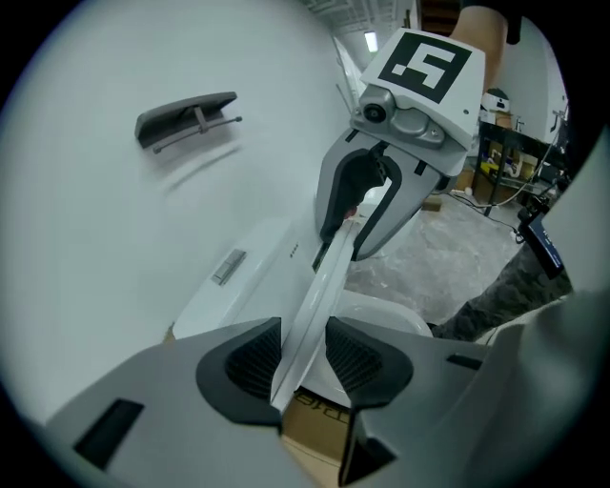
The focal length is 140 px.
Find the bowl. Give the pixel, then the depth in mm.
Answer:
[381,318], 399 mm

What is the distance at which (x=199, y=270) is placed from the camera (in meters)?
0.390

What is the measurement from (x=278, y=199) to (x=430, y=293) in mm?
1067

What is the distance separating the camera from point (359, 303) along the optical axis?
452 millimetres

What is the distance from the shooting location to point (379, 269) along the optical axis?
96.8cm

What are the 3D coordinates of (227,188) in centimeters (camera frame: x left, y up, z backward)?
(26.5, 19.4, -43.8)

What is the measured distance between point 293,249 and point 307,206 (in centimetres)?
59.8

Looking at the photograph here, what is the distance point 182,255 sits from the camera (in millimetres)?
341

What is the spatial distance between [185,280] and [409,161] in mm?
539

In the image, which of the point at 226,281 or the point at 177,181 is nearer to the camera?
the point at 226,281

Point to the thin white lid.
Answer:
(320,286)

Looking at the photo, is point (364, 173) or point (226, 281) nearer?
point (364, 173)

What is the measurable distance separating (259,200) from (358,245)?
0.546m

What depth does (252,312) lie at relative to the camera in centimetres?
25.9

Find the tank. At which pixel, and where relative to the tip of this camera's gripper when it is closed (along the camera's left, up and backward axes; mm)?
(242,277), offset (128, -10, -150)

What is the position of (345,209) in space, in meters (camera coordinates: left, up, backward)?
(-0.045, 0.039, -0.153)

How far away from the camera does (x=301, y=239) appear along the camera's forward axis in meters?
0.896

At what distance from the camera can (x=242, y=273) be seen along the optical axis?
268mm

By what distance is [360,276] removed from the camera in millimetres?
979

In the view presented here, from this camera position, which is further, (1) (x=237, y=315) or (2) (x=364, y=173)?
(1) (x=237, y=315)
